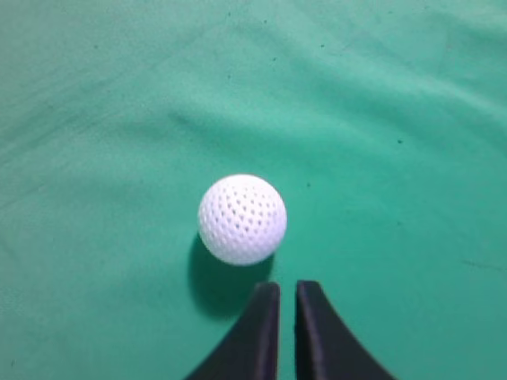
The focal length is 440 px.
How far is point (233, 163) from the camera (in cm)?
22.5
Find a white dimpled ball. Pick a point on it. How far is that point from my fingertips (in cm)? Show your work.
Where the fingertips would meet: at (291, 316), depth ≈ 12.0 cm
White dimpled ball: at (241, 210), depth ≈ 18.4 cm
Ahead = object depth − fingertip depth = 18.4 − 12.0 = 6.4 cm
Right of the fingertips ≈ -1.9 cm
Down from the fingertips ≈ -2.7 cm
Total distance = √(ahead² + right² + down²) = √(6.4² + (-1.9)² + (-2.7)²) = 7.2 cm
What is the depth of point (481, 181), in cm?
23.5
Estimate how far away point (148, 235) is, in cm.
21.8
